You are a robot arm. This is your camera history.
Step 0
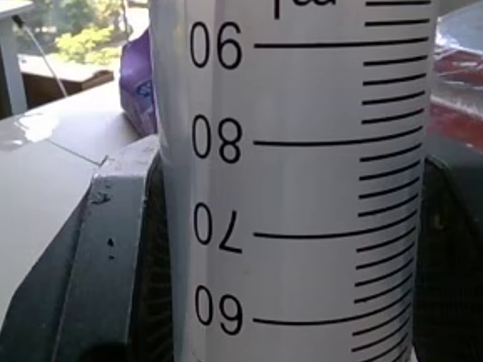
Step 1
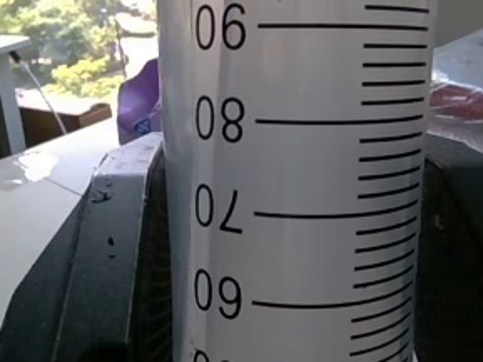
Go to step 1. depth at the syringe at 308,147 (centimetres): 7
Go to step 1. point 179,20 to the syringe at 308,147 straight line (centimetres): 2
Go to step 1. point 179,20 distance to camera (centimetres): 7
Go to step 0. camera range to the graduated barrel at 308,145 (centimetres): 7
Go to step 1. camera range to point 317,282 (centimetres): 7
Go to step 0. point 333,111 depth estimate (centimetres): 7
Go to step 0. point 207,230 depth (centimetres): 8
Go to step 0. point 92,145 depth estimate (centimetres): 53
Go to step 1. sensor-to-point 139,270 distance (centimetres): 7
